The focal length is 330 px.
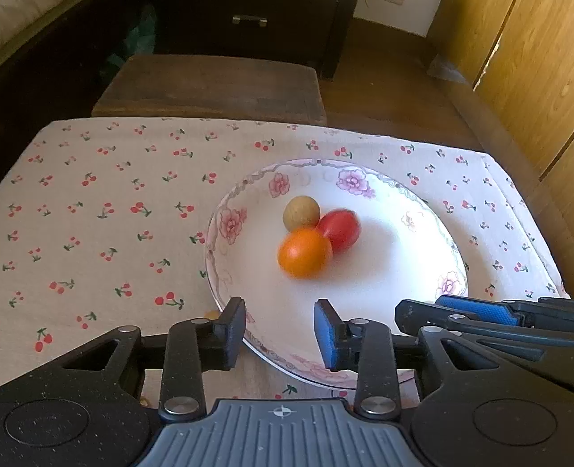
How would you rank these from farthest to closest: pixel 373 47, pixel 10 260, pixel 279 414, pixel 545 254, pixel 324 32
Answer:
pixel 373 47, pixel 324 32, pixel 545 254, pixel 10 260, pixel 279 414

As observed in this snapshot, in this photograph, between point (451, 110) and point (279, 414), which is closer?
point (279, 414)

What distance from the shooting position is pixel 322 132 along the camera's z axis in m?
0.34

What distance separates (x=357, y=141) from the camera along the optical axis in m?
0.34

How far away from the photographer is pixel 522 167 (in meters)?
0.72

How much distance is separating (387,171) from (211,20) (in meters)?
0.72

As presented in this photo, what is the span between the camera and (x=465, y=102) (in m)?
0.95

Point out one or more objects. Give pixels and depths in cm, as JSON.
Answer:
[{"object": "wooden stool", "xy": [212, 84], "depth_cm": 37.7}, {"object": "cherry-print cloth", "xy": [96, 214], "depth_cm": 23.9}, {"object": "red tomato", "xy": [341, 230], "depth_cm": 22.9}, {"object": "tan round fruit", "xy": [302, 212], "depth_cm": 24.0}, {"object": "white floral plate", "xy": [426, 249], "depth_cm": 25.0}]

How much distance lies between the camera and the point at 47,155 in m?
0.27

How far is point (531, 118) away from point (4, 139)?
1065 mm

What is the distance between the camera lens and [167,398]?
0.201 ft

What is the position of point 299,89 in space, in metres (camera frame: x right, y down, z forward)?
(0.016, -0.184, 0.401)

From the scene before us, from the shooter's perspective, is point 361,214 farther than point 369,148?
No

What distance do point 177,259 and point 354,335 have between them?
0.525 ft

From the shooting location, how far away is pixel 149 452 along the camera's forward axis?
0.05 m

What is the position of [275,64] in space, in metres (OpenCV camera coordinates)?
(-0.015, -0.240, 0.434)

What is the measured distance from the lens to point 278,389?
186 mm

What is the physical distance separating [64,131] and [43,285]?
19.7 centimetres
